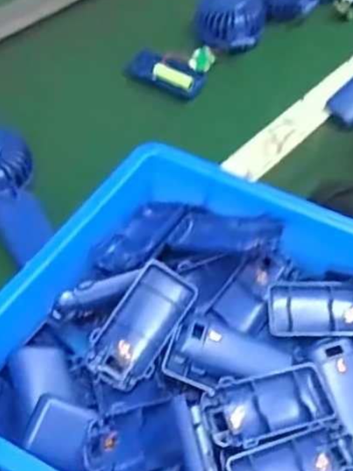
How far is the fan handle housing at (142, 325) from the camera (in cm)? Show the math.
Endpoints: (175, 272), (105, 382)
True size ≈ 10.0 cm
Apparent size = √((175 − 105)² + (382 − 272)²) = 130 px
Focal length ≈ 610 px
Distance = focal length × true size / apparent size = 610 × 10.0 / 130 = 46.9 cm
